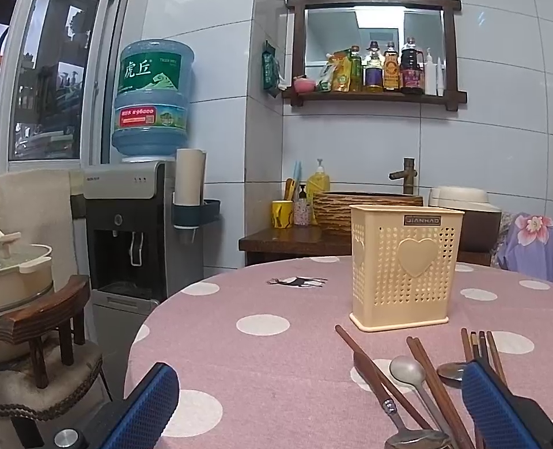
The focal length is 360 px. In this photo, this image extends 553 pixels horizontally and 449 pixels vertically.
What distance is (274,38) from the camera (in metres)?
1.344

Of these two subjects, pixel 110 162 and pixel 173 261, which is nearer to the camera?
pixel 173 261

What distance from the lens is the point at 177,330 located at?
0.432m

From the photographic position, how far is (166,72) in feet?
3.305

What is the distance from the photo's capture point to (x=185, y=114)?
111.3 cm

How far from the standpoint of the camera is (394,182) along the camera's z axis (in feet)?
4.630

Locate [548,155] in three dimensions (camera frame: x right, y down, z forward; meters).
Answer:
(1.156, -0.339, 1.182)

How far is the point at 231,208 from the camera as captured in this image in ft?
3.958

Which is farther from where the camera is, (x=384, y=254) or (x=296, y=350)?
(x=384, y=254)

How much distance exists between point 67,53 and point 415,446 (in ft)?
4.613

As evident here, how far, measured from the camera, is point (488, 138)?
1.267m

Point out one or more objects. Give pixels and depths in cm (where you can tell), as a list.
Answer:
- cream perforated utensil holder [405,268]: 41.0 cm
- water dispenser [140,227]
- pale spoon [408,372]: 29.4 cm
- wooden-handled spoon [385,403]: 26.0 cm

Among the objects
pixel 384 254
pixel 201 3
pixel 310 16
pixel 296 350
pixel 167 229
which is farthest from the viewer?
pixel 310 16

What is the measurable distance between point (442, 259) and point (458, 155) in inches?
43.48

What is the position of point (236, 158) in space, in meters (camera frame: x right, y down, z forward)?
(-0.137, -0.224, 1.181)

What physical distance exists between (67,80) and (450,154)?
1.515 meters

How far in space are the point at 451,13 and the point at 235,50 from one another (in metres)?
0.944

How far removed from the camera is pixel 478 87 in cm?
125.1
